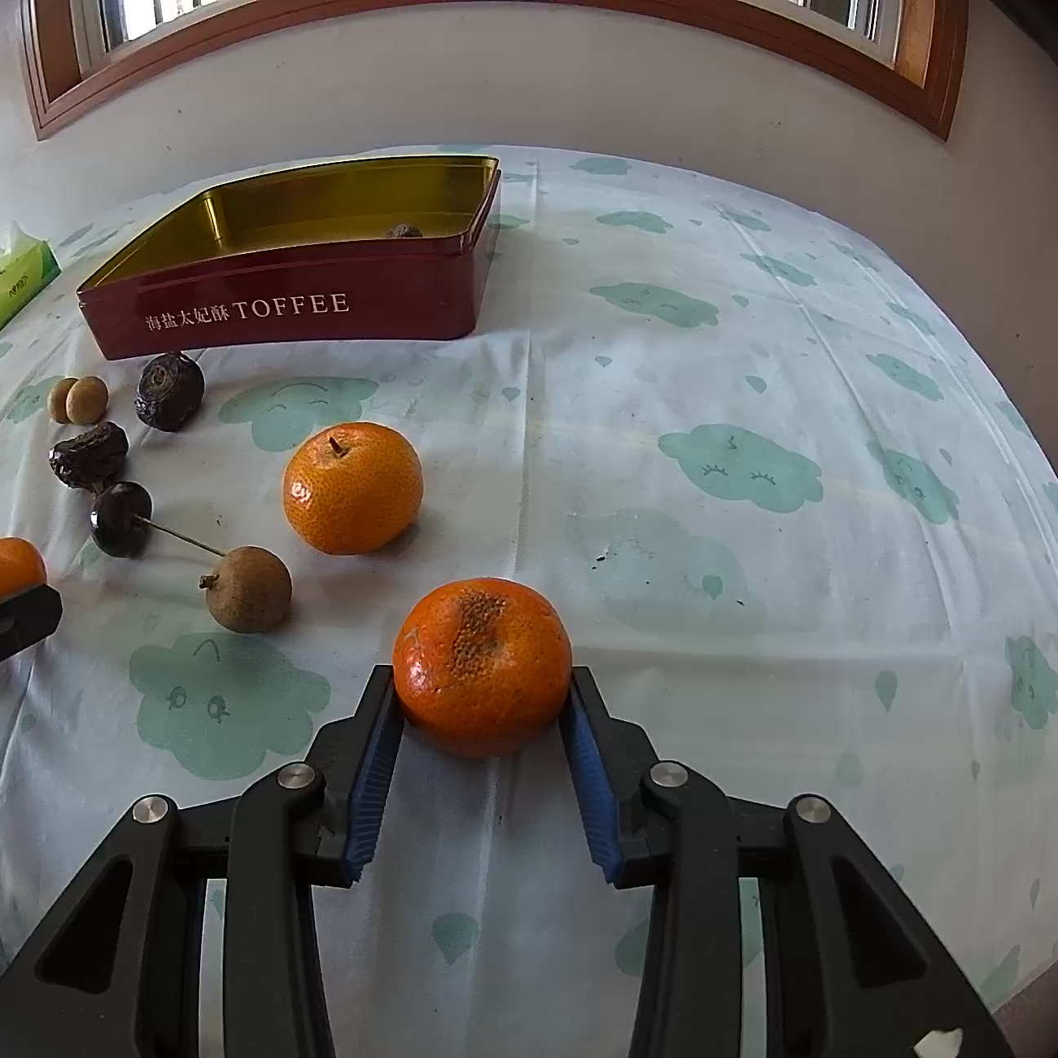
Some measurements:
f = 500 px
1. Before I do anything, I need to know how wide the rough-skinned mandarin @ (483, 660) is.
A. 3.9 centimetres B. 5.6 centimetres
A.
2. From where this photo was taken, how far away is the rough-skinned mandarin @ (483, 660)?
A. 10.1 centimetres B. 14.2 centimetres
A.
